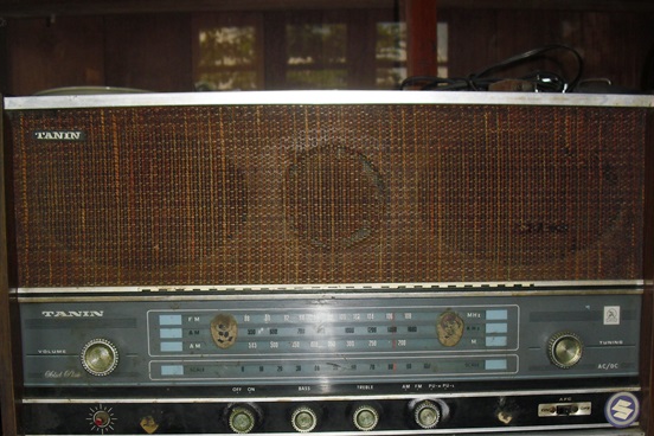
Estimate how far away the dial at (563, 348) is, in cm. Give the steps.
Edges: (565, 332), (565, 369)
Actual size ≈ 3.4 cm
Apparent size = 369 − 332 = 37 px
Focal length ≈ 790 px
Depth = focal length × actual size / apparent size = 790 × 3.4 / 37 = 72.6 cm
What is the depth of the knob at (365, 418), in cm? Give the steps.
Edges: (352, 418), (379, 418)
Actual size ≈ 2.5 cm
Apparent size = 379 − 352 = 27 px
Depth = focal length × actual size / apparent size = 790 × 2.5 / 27 = 73.1 cm
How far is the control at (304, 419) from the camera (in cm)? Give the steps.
Edges: (304, 405), (304, 433)
Actual size ≈ 2.6 cm
Apparent size = 433 − 405 = 28 px
Depth = focal length × actual size / apparent size = 790 × 2.6 / 28 = 73.4 cm
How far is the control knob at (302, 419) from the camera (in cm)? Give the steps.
Edges: (304, 405), (304, 433)
Actual size ≈ 2.6 cm
Apparent size = 433 − 405 = 28 px
Depth = focal length × actual size / apparent size = 790 × 2.6 / 28 = 73.4 cm
